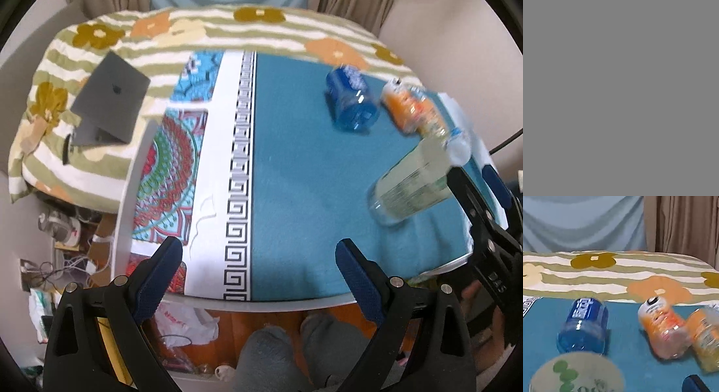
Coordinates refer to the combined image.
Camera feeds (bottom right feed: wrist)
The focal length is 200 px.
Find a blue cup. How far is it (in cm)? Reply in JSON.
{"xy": [584, 326], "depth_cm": 25.0}
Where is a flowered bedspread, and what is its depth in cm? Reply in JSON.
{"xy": [597, 274], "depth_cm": 97.0}
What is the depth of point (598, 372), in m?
0.147
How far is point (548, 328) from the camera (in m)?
0.348
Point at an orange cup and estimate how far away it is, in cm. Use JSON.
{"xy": [663, 329], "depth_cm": 24.9}
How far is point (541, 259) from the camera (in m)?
1.134
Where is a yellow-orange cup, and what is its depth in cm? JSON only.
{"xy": [713, 339], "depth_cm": 22.6}
